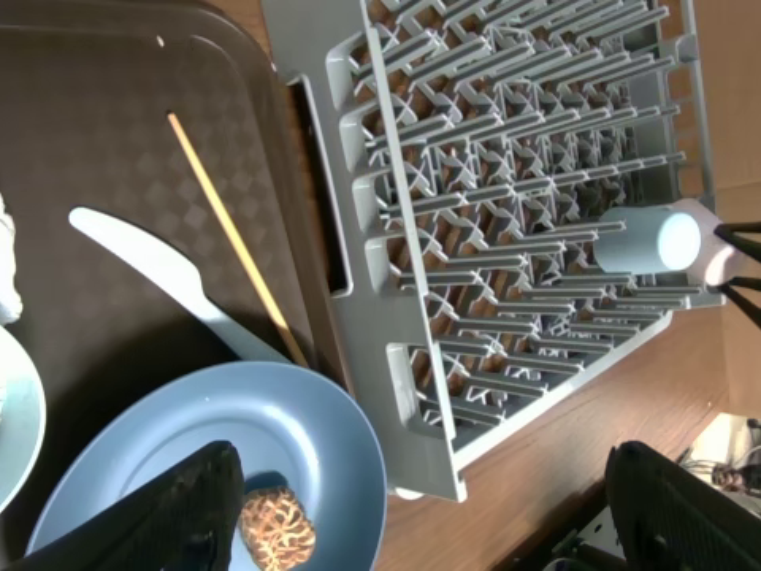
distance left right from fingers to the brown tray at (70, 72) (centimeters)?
Left 19.2 centimeters
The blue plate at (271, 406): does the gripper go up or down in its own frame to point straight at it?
Down
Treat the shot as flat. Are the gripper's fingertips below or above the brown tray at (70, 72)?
Below
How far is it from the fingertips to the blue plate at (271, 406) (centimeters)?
Around 25.8 centimeters
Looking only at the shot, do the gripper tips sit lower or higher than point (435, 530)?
Higher
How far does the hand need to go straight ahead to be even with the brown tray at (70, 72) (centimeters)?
Around 22.5 centimeters
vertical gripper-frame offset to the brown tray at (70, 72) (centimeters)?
Up 5.5 centimeters
